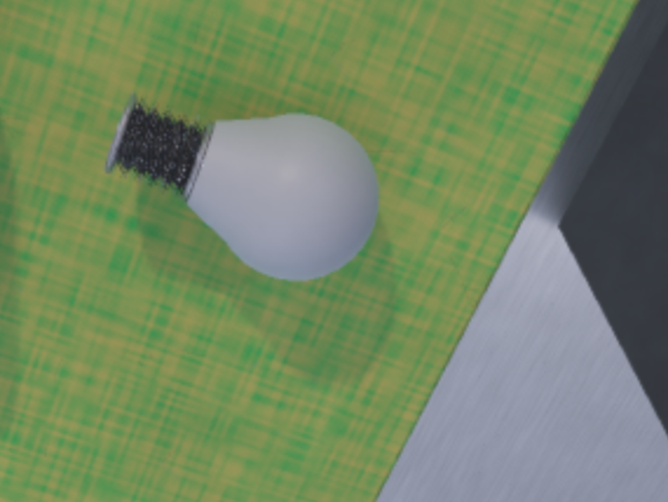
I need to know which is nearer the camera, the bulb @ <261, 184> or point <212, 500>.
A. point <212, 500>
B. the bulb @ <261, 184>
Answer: B
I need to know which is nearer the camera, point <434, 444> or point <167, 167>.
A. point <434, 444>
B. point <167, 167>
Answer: B
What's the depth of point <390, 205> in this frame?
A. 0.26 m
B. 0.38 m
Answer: B
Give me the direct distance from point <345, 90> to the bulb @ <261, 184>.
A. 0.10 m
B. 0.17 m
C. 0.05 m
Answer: C
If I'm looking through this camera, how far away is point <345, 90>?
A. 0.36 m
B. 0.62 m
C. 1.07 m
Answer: A
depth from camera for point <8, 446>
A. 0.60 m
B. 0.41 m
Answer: B
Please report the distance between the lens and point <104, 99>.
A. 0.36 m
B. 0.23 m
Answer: A
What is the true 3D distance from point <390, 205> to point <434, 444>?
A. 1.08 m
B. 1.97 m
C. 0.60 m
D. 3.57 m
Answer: A
